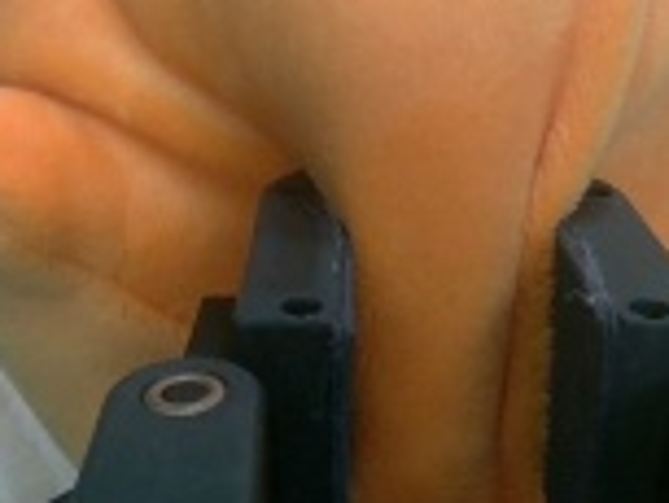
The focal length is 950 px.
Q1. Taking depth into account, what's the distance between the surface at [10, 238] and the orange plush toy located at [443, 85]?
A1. About 5.2 centimetres apart.

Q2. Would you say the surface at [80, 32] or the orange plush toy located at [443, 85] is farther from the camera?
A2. The surface at [80, 32] lies farther out.

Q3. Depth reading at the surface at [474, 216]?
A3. 9.1 centimetres.

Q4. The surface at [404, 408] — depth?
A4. Estimated at 9.5 centimetres.

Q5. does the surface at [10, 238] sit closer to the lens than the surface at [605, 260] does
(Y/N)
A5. N

